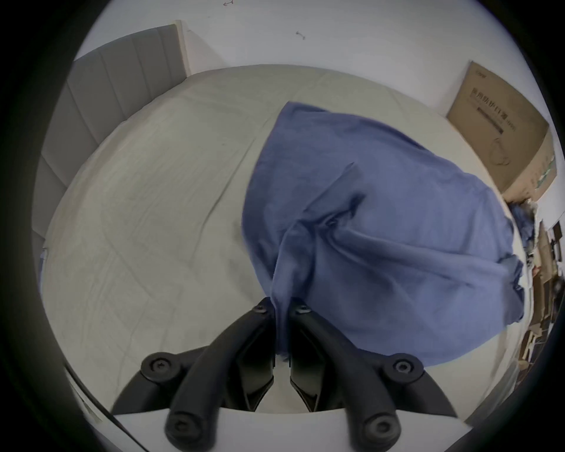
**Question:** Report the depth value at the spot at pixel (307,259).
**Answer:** 12.8 centimeters or so.

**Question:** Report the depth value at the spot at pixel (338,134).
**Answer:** 20.3 centimeters or so.

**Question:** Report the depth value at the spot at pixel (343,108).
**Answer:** 26.7 centimeters or so.

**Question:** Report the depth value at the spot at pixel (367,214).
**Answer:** 14.6 centimeters or so.

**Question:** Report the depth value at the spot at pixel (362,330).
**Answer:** 10.5 centimeters or so.

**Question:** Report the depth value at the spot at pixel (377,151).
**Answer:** 19.3 centimeters or so.

